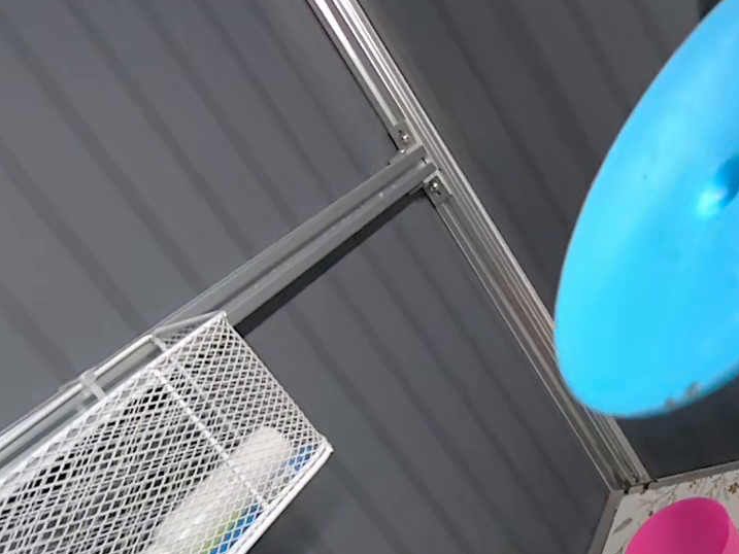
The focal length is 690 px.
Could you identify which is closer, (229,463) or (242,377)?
(229,463)

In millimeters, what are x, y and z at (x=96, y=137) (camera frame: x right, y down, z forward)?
(-186, -92, 589)

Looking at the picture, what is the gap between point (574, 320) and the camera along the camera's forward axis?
11.4 cm

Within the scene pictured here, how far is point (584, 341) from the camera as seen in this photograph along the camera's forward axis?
0.107 meters

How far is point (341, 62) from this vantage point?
2.598ft

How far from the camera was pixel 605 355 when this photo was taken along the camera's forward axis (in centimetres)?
9.9

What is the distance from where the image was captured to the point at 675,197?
0.106 metres

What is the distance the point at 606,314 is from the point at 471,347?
2.216 ft

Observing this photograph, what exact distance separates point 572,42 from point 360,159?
0.806 feet

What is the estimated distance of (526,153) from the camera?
0.746 m

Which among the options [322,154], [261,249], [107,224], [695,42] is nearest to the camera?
[695,42]

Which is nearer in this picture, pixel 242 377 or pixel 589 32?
pixel 242 377

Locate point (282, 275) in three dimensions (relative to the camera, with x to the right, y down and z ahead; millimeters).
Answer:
(-64, 1, 630)

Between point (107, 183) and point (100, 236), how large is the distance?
40mm

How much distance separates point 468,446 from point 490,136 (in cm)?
31.5

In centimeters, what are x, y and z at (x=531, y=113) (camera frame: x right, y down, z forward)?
(17.3, -16.0, 72.1)

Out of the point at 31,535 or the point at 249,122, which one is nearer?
the point at 31,535

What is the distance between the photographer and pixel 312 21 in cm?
78.3

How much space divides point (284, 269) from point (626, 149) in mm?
521

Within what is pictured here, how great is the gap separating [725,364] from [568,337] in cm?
4.1

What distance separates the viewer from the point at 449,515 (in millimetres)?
675

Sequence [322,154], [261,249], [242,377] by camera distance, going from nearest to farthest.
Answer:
[242,377] → [261,249] → [322,154]

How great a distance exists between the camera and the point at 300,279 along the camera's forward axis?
2.161ft
